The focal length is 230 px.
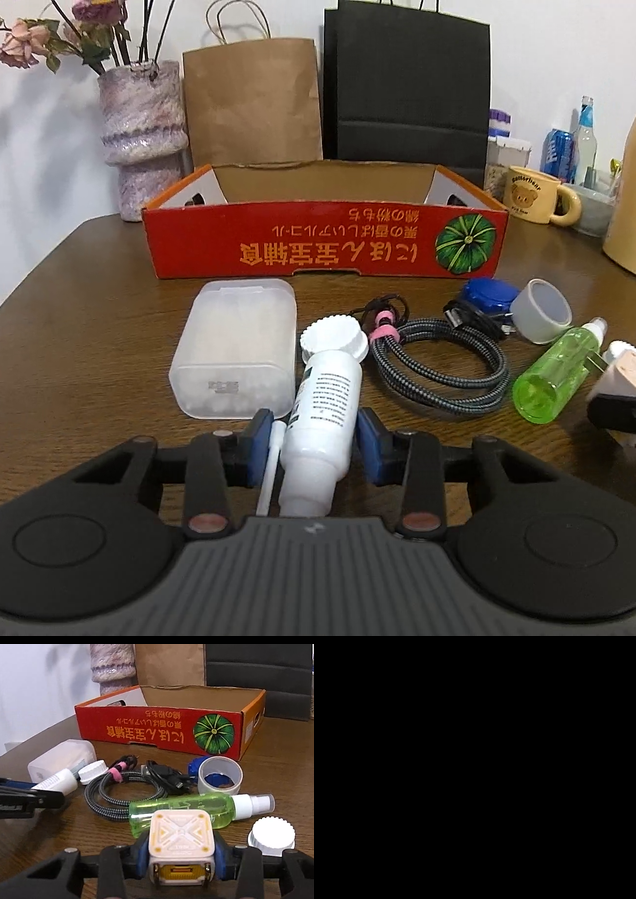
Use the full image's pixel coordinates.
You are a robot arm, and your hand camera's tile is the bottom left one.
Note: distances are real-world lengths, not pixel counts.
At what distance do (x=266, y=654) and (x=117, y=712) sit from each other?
353mm

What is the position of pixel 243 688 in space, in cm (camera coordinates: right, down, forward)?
(18.5, -18.5, 45.8)

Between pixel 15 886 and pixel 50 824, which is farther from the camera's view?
pixel 50 824

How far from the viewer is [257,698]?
1.153 feet

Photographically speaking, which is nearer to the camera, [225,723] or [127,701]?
[225,723]

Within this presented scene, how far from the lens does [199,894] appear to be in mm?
130

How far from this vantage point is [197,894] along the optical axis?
0.130 meters

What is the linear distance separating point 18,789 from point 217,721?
0.248 m

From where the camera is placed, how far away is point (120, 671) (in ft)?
1.971

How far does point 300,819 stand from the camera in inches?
7.51

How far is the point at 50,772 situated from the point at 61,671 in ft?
2.312

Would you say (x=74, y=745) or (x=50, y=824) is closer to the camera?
(x=50, y=824)

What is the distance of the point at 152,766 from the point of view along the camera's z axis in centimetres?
26.0

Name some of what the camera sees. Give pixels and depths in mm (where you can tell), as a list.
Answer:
- pink cube charger (182, 844): 118 mm
- white cap (272, 835): 161 mm
- green spray bottle (185, 804)

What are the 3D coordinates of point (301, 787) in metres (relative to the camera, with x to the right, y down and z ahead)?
(0.171, 0.018, 0.235)

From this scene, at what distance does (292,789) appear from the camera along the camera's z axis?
235 mm

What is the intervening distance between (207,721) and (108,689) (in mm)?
432

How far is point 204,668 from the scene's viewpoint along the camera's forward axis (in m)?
0.537
